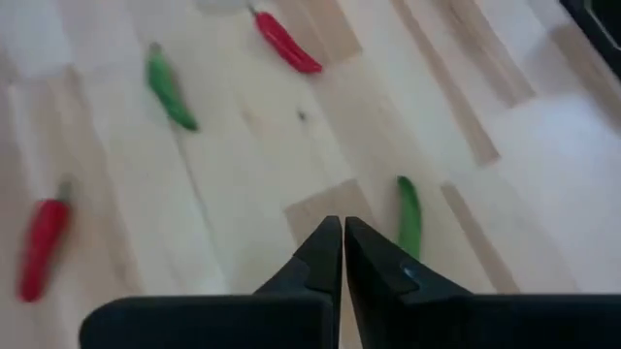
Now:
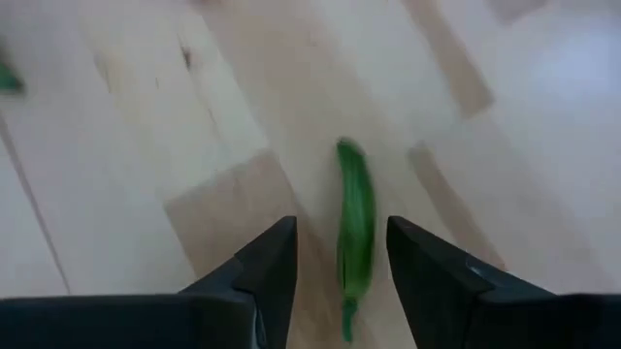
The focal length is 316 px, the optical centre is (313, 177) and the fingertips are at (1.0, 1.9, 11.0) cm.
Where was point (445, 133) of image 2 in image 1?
[467, 175]
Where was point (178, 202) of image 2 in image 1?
[292, 207]
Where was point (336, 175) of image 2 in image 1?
[396, 198]
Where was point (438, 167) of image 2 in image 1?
[462, 196]
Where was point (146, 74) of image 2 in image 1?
[275, 125]
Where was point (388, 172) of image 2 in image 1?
[428, 198]
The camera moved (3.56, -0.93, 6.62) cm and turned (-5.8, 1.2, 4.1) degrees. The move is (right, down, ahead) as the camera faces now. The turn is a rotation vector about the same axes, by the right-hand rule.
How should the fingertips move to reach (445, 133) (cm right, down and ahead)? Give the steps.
Same point in image 1: (467, 175)
Lens distortion: small
With the camera's turn undone = (467, 175) rotated by (5.8, -1.2, -4.1) degrees = (458, 132)
Disparity in x = 458 - 445 = 13 px
Pixels from centre = 458 - 313 = 145 px
Depth = (focal length * move right - pixels from centre * move ahead) / disparity = (316 * 3.56 - 145 * 6.62) / 13 = (1124.96 - 959.9) / 13 = 165.06 / 13 = 12.7 cm
Right of the camera = (x - centre x) * depth / focal length = (445 - 313) * 12.7 / 316 = 5.3 cm
Down from the camera = (y - centre y) * depth / focal length = (133 - 177) * 12.7 / 316 = -1.8 cm
From the fingertips = (right, down, depth) - fingertips = (5.3, -1.8, 12.7) - (1.0, 1.9, 11.0) = (4.3, -3.7, 1.7) cm
Between the fingers? no
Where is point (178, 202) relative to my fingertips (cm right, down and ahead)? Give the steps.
Same point in image 1: (292, 207)
Lens distortion: small
With the camera's turn undone = (292, 207) rotated by (5.8, -1.2, -4.1) degrees = (287, 177)
Disparity in x = 287 - 178 = 109 px
Pixels from centre = 287 - 313 = -26 px
Depth = (focal length * move right - pixels from centre * move ahead) / disparity = (316 * 3.56 - (-26) * 6.62) / 109 = (1124.96 - (-172.12)) / 109 = 1297.08 / 109 = 11.9 cm
Right of the camera = (x - centre x) * depth / focal length = (178 - 313) * 11.9 / 316 = -5.1 cm
Down from the camera = (y - centre y) * depth / focal length = (202 - 177) * 11.9 / 316 = 0.9 cm
From the fingertips = (right, down, depth) - fingertips = (-5.1, 0.9, 11.9) - (1.0, 1.9, 11.0) = (-6.1, -1.0, 0.9) cm
Between the fingers? no
